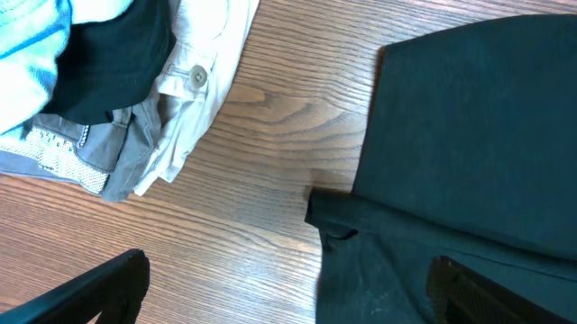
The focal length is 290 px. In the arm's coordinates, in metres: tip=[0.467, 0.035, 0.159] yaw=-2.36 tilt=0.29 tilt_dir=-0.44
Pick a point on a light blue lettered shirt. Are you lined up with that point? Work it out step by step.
Light blue lettered shirt: at (27, 45)
Spot straight below the gripper: (307, 166)
Gap right in the picture ≈ -0.118 m
Gap up in the picture ≈ 0.076 m
Picture right, in the arm's axes = (cos(yaw), sin(yaw)) = (cos(-2.36), sin(-2.36)) = (-0.710, -0.704)
Picture up, in the arm's axes = (-sin(yaw), cos(yaw)) = (0.704, -0.710)
Move = gap right × picture right + gap up × picture up = -0.118 × (-0.710, -0.704) + 0.076 × (0.704, -0.710) = (0.137, 0.029) m
Target = tip + move = (0.467, 0.035) + (0.137, 0.029) = (0.604, 0.064) m
Length of the move = √(0.137² + 0.029²) = 0.140 m
Lined up (within 0.02 m)? 0.140 ≥ 0.02, so no
